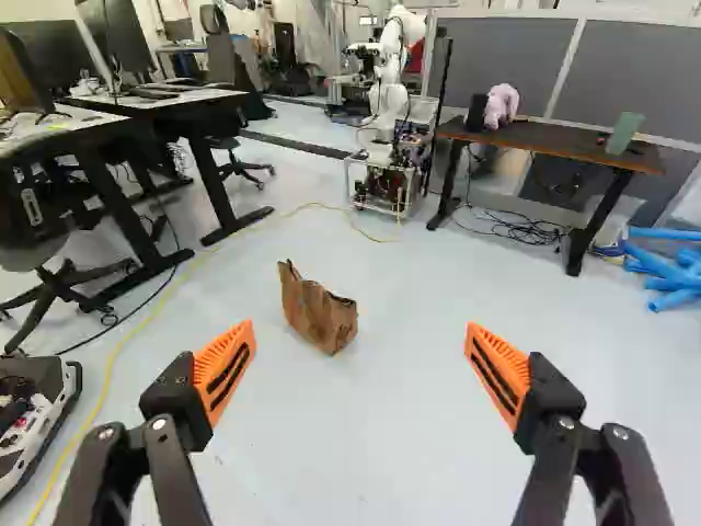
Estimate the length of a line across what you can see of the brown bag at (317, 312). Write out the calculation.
Actual size ≈ 36.8 cm
Edge pixels: (280, 289), (354, 336)
Apparent size = sqrt((354 - 280)^2 + (336 - 289)^2) = 88 px
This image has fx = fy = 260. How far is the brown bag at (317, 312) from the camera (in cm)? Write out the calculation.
Distance = focal length * actual size / apparent size = 260 * 36.8 / 88 = 108.7 cm
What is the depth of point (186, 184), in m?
2.46
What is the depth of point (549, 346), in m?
1.15
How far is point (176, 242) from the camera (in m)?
1.74
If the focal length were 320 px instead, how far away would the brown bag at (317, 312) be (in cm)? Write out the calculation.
Distance = focal length * actual size / apparent size = 320 * 36.8 / 88 = 133.8 cm
